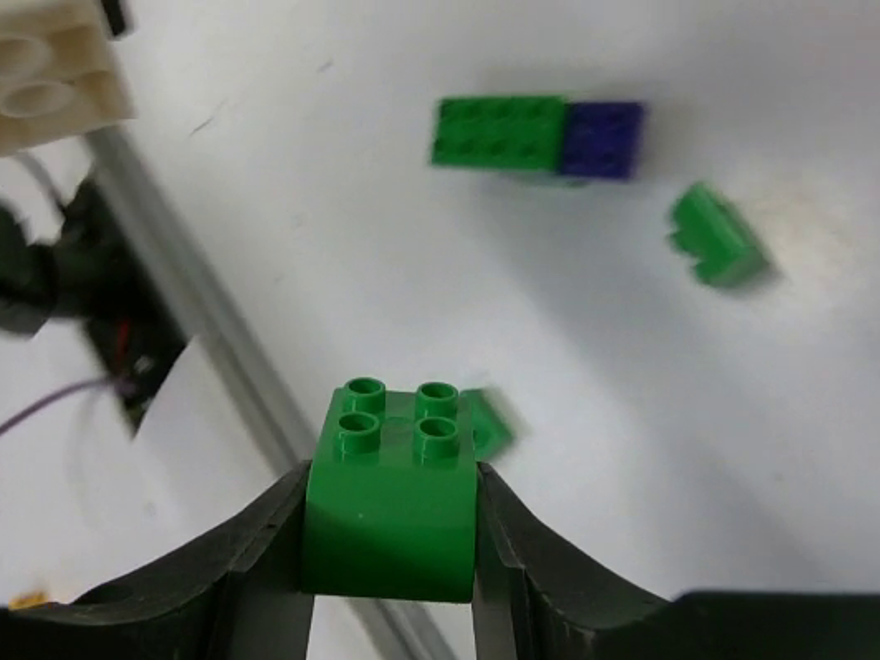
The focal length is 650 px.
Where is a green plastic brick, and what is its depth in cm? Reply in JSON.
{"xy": [392, 487], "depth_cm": 12.1}
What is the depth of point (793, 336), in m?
0.256
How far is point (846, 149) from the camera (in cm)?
24.2
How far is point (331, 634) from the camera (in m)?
0.411
